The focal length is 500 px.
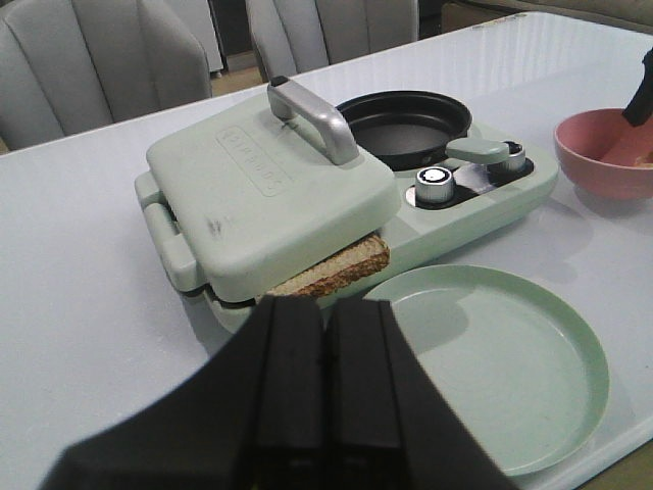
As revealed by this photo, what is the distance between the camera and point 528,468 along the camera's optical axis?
300 millimetres

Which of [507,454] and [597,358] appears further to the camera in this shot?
[597,358]

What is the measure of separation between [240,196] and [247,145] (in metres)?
0.079

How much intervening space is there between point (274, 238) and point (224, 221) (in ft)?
0.170

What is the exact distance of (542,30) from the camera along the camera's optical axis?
99.8cm

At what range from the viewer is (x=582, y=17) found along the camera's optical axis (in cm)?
144.8

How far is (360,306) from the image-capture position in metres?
0.112

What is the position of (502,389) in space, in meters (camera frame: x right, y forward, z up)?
(0.121, 0.350, -0.116)

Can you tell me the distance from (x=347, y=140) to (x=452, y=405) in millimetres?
210

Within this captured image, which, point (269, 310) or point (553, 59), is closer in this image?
point (269, 310)

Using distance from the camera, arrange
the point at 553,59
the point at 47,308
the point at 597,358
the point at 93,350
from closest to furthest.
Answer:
1. the point at 597,358
2. the point at 93,350
3. the point at 47,308
4. the point at 553,59

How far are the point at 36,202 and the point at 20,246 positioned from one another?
0.328 feet

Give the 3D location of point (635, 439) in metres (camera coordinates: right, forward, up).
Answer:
(0.195, 0.319, -0.138)

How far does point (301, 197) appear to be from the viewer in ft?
1.272

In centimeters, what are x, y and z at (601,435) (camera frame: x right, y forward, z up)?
(17.5, 32.2, -13.6)

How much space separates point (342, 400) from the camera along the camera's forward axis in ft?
0.260

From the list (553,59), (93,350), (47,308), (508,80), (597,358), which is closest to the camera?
(597,358)

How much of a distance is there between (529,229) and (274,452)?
47.6 cm

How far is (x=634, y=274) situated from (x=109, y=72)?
1196 millimetres

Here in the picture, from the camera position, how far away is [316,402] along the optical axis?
0.080m

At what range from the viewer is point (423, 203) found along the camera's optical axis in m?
0.446

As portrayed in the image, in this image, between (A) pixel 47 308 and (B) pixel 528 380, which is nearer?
(B) pixel 528 380

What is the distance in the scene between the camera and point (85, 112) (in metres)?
1.233
